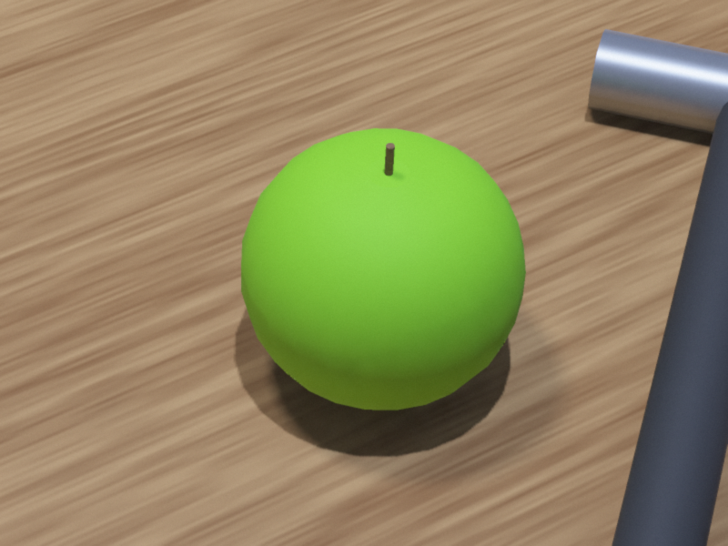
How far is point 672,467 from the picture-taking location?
0.627 m

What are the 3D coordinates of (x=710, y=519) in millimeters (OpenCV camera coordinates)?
(95, 68, 627)

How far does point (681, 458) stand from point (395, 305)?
0.295 feet

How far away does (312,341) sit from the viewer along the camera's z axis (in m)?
0.629

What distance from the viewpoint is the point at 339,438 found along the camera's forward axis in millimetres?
663

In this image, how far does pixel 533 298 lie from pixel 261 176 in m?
0.100

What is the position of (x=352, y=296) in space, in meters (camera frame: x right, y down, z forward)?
(-0.003, 0.006, 0.620)

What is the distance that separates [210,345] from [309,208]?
7.7cm

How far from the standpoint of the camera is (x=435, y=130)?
2.487ft

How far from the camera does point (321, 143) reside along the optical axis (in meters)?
0.653

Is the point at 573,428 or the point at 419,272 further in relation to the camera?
the point at 573,428

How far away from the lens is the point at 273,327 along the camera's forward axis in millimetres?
637

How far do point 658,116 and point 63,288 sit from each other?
0.671 feet

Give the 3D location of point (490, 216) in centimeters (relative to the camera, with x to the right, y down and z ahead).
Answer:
(3.5, -1.6, 63.6)

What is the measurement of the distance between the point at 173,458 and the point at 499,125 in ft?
0.583

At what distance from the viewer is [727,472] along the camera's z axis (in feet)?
2.163

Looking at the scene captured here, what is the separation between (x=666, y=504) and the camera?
618 millimetres

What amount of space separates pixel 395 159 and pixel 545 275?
0.096 metres

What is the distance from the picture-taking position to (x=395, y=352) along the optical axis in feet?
2.051
